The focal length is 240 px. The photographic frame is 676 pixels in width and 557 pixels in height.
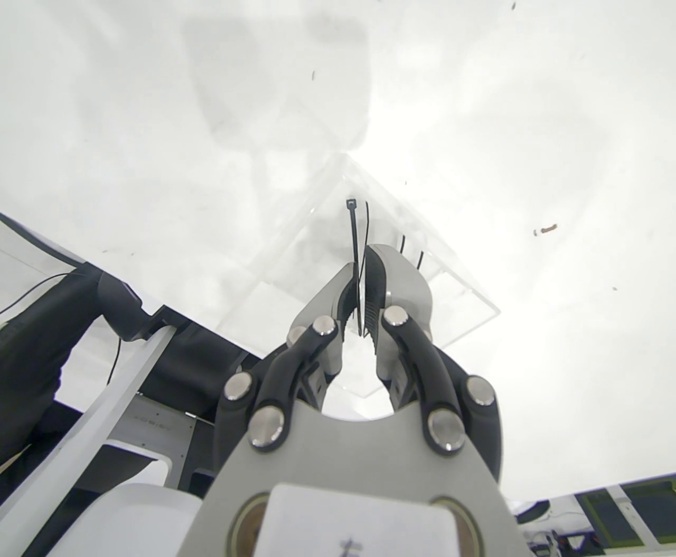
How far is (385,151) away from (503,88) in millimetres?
53

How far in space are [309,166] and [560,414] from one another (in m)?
0.336

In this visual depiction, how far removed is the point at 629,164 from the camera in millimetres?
114

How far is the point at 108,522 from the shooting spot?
0.781ft

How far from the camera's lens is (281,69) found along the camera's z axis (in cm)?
9.3

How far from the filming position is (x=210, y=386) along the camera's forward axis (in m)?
0.576

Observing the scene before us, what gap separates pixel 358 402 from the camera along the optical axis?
22.5cm

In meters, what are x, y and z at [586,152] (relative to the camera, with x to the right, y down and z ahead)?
(0.107, -0.051, 0.111)

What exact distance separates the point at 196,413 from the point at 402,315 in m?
0.730

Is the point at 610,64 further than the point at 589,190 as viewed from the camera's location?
No

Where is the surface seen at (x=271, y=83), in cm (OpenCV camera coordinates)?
(-3.5, -7.2, 9.5)

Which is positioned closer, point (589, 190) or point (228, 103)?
point (228, 103)

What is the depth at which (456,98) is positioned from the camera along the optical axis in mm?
99

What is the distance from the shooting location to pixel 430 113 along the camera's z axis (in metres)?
0.102

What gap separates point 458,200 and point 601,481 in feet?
1.763

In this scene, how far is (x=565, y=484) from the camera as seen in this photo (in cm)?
35.6

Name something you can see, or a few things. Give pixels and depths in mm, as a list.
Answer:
- grey metal bracket (150, 422): 496 mm
